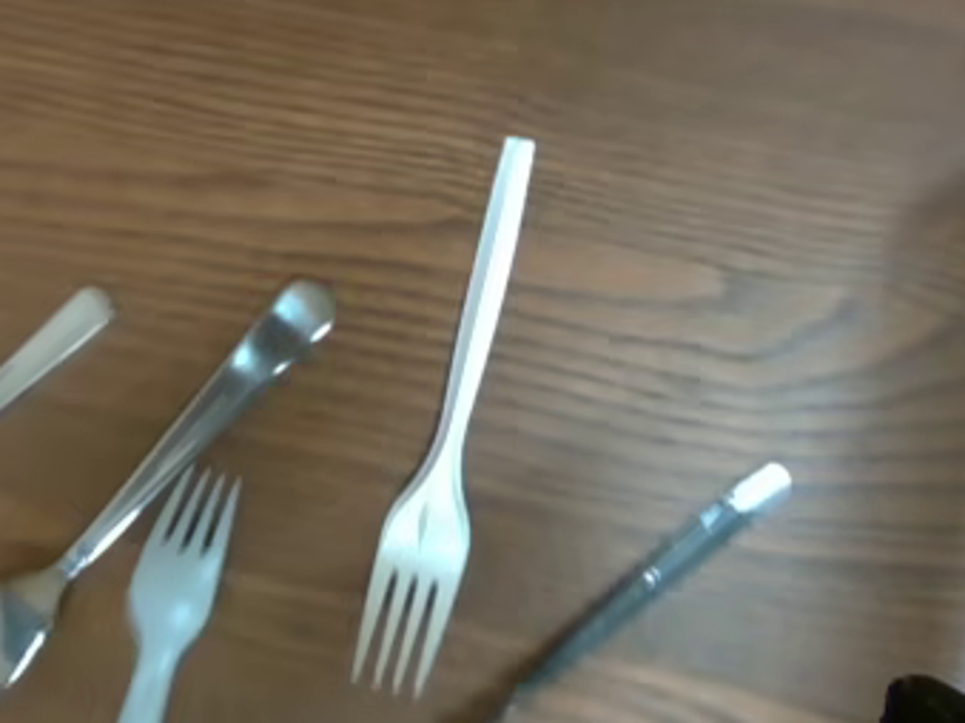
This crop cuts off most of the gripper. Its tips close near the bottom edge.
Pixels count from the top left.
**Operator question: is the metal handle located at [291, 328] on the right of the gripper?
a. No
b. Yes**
a

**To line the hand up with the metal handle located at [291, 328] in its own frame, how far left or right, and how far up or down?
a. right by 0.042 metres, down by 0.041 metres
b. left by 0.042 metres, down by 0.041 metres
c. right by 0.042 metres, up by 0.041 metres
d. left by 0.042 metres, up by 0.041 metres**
b

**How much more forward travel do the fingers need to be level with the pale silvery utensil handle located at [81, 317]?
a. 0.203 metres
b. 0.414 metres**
a

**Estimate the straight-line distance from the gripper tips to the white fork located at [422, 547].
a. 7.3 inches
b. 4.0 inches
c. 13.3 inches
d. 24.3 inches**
a

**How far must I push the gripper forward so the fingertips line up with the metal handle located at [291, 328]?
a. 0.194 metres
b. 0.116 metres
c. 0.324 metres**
a

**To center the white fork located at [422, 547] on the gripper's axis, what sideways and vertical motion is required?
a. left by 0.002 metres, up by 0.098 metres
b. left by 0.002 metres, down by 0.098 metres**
b

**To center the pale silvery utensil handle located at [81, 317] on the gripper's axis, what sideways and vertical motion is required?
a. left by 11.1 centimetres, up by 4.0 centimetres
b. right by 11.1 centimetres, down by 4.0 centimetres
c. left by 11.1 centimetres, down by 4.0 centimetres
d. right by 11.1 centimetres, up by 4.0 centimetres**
c

